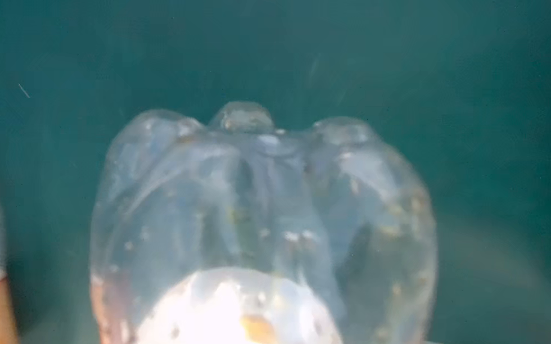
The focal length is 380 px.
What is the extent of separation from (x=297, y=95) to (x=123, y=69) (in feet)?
0.305

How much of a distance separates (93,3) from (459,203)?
0.727 ft

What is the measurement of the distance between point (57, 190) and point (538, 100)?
266mm

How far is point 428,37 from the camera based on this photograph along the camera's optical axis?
21.3 cm

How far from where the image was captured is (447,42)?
0.704 ft

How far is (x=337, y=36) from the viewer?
20.4 cm

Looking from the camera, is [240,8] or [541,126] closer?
[240,8]

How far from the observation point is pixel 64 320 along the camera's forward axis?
19.2cm

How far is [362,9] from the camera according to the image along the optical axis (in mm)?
205

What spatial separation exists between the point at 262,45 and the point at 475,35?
11.8 cm

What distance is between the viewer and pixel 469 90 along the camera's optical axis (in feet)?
0.718

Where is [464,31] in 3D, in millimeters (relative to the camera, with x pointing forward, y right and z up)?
(216, 102, 72)

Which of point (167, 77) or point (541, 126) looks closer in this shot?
point (167, 77)

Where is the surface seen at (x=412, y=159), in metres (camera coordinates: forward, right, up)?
(0.217, 0.073, 0.007)

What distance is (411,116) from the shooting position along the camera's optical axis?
21.5 centimetres

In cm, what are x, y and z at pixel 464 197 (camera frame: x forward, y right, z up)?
(22.3, 10.2, -1.2)

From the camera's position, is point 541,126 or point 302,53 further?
point 541,126

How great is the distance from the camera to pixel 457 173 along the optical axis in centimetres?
22.2

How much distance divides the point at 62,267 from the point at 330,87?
0.168 meters

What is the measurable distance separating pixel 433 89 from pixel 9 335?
0.781 ft

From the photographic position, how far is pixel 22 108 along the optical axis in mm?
180
